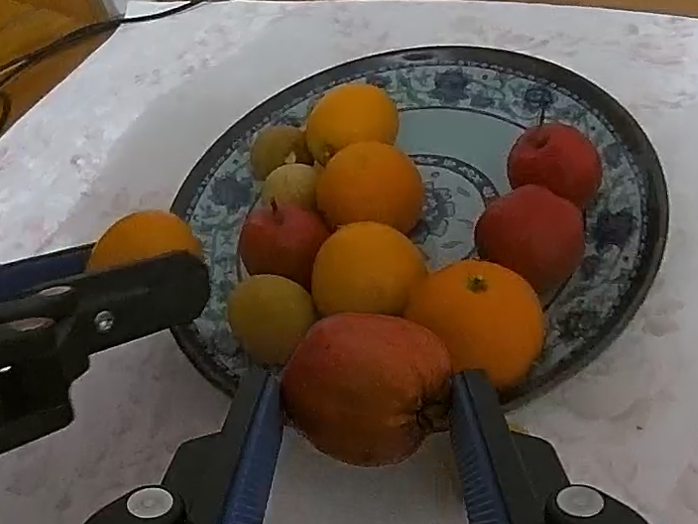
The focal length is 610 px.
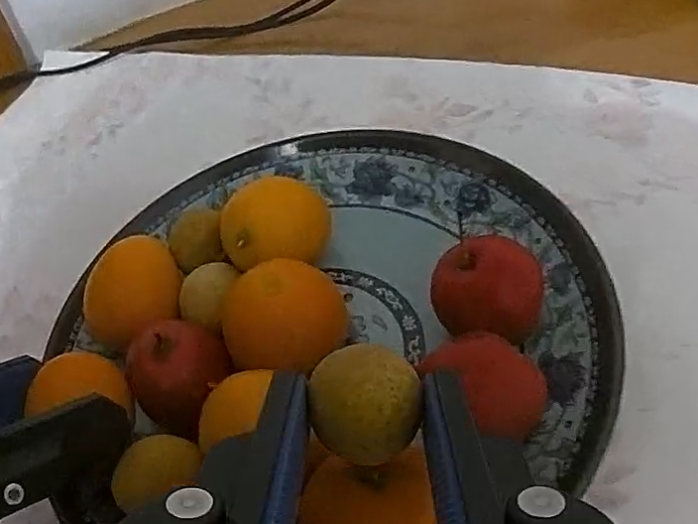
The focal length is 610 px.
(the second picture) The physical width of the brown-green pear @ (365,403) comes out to 24 mm.
